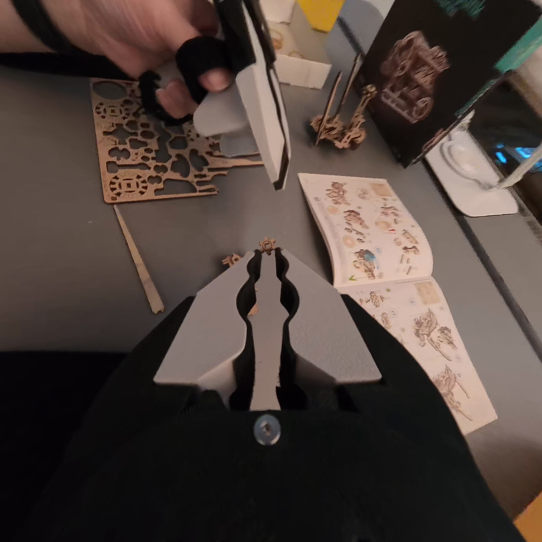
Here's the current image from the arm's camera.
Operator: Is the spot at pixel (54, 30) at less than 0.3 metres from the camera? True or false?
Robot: True
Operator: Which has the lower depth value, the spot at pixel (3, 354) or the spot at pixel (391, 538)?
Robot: The spot at pixel (391, 538)
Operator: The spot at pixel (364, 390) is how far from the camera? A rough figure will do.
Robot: Approx. 0.06 metres
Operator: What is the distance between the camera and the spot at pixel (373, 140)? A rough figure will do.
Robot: Approx. 0.36 metres
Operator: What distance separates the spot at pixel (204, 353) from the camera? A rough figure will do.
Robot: Approx. 0.07 metres
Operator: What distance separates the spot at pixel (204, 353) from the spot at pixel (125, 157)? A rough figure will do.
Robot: Approx. 0.24 metres
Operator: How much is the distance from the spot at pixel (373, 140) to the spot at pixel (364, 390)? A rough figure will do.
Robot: Approx. 0.41 metres
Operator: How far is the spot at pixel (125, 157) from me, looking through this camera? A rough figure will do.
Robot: Approx. 0.22 metres
